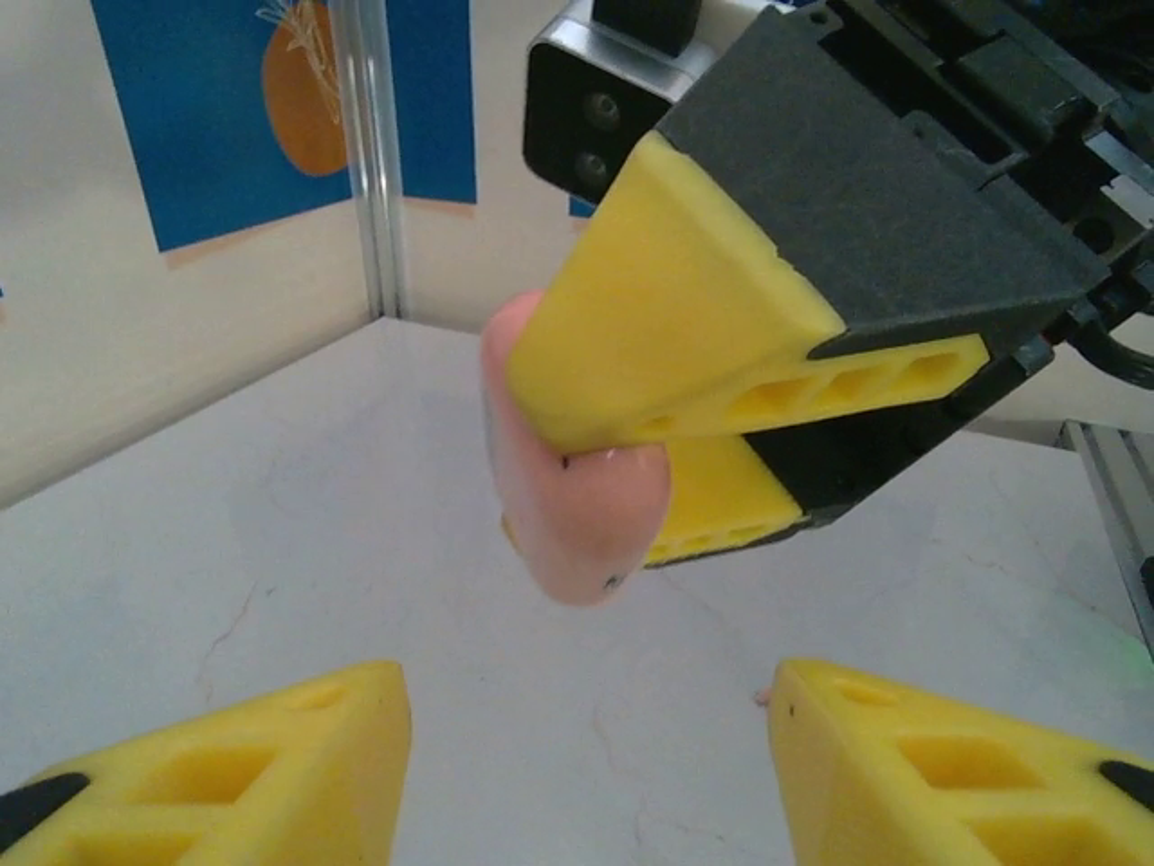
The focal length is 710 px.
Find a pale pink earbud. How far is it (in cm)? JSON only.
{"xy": [583, 518], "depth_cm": 9.7}
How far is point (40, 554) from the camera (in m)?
0.45
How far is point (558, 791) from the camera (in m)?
0.31
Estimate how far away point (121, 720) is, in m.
0.34
